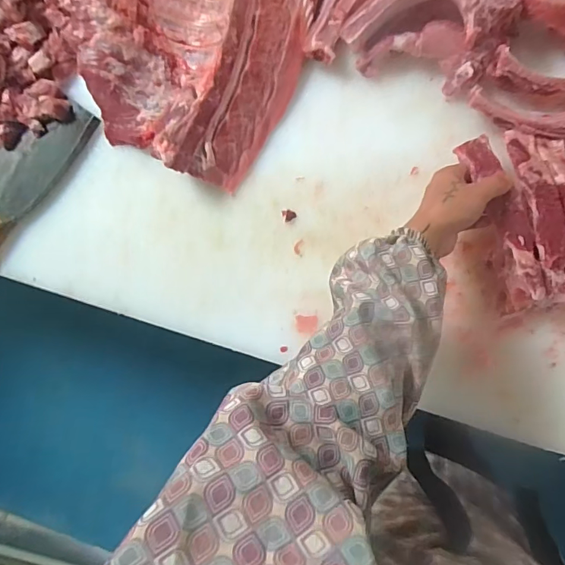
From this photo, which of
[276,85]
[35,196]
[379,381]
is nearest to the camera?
[379,381]

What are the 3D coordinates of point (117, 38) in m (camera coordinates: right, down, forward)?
(-0.223, -0.334, 0.629)

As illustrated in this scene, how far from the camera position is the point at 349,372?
0.354 meters

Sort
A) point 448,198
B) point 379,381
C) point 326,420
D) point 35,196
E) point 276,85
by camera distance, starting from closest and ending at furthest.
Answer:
1. point 326,420
2. point 379,381
3. point 448,198
4. point 276,85
5. point 35,196

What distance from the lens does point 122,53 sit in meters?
0.635

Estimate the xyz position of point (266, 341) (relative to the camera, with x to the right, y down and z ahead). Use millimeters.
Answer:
(-20, 81, 635)

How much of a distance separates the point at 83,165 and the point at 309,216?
0.361m

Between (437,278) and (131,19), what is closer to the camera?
(437,278)

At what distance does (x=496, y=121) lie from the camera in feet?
1.802

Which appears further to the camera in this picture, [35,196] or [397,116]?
[35,196]

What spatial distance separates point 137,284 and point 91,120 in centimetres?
25.7

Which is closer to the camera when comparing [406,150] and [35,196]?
[406,150]

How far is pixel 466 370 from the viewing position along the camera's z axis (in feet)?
1.885

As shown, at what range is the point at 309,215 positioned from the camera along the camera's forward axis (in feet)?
2.080

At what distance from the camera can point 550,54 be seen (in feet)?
1.874

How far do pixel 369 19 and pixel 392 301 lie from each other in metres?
0.387

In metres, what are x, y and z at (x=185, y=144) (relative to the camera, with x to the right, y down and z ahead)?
(-0.125, -0.182, 0.599)

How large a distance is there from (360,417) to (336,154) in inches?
15.96

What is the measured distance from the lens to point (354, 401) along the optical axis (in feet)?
1.118

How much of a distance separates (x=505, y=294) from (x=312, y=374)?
321mm

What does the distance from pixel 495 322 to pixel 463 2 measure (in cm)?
39.0

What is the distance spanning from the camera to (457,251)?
57.9 cm

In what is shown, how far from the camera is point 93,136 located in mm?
701
